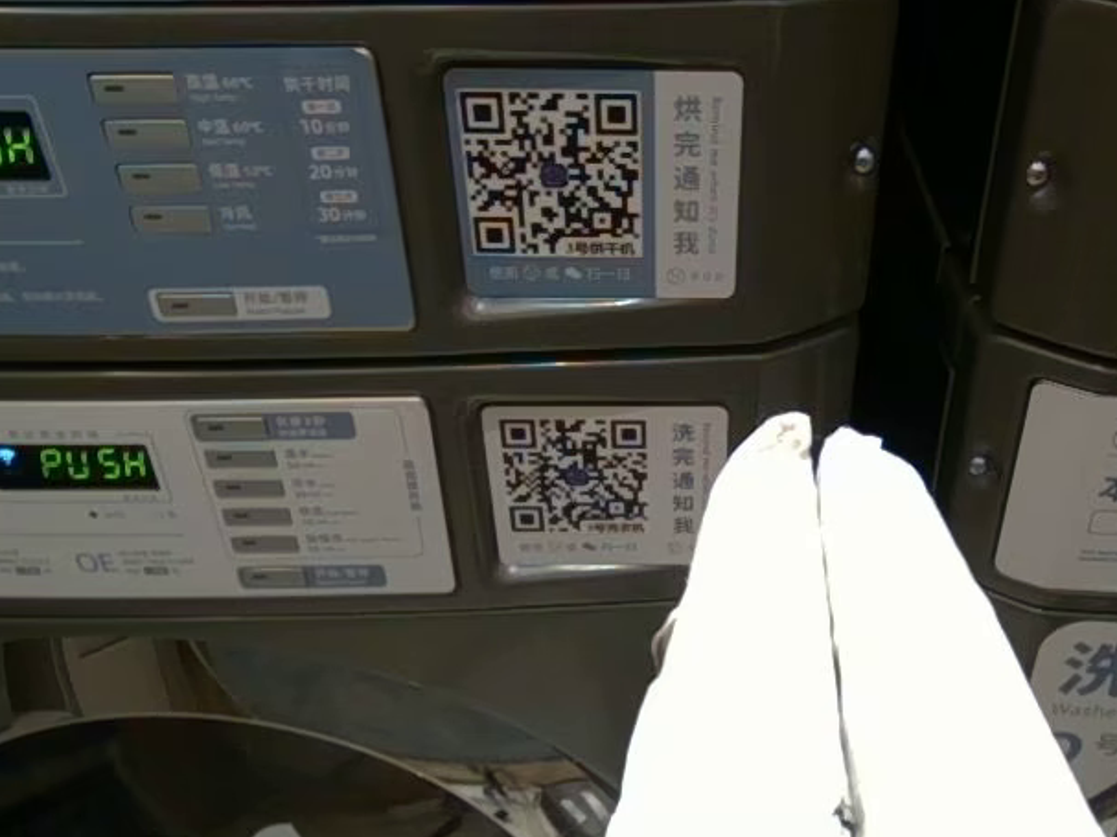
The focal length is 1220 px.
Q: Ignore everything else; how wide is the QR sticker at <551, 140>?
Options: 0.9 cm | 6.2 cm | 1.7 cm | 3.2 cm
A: 6.2 cm
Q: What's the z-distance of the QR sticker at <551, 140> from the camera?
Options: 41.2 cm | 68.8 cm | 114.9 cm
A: 41.2 cm
